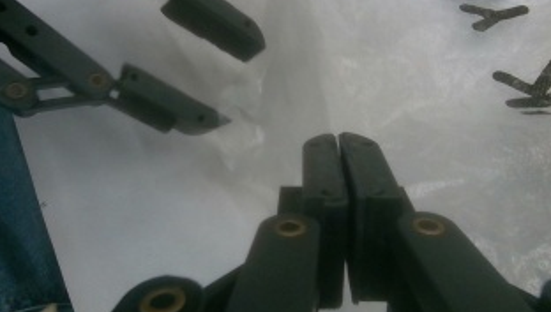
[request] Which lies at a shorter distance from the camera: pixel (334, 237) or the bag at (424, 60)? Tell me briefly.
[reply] Pixel (334, 237).
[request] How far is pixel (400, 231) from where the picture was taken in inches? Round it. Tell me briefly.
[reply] Around 3 in.
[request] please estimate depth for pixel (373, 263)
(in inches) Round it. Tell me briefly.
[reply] Roughly 3 in.
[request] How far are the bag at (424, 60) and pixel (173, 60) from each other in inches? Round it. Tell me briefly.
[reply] Looks like 5 in.
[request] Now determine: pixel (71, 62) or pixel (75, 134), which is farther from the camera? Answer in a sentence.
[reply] Pixel (75, 134), it's more distant.
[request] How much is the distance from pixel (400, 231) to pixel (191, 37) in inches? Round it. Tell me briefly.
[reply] Approximately 7 in.
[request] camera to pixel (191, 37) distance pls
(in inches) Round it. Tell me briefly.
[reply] 9 in or so.
